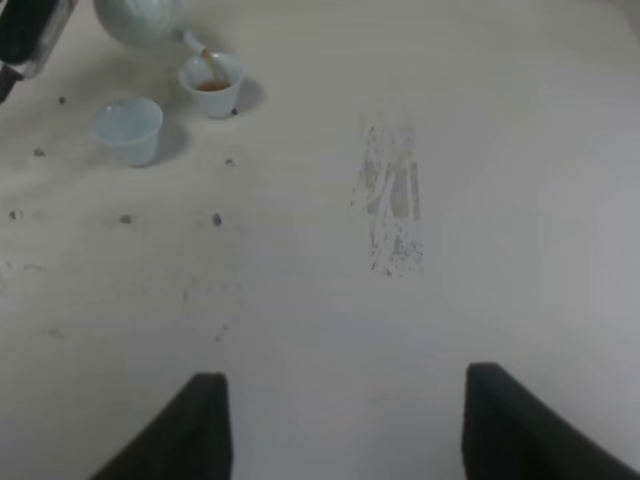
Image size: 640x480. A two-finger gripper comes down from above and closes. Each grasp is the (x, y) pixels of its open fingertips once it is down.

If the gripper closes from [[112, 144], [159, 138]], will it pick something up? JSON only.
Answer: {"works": false, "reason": "too_narrow"}

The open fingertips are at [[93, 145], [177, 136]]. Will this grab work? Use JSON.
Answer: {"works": true}

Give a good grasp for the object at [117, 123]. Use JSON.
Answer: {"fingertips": [[88, 159], [181, 135]]}

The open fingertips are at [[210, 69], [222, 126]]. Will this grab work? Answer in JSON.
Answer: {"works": true}

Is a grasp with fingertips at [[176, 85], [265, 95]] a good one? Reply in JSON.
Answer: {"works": true}

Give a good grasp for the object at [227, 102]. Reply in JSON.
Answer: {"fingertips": [[172, 104], [259, 92]]}

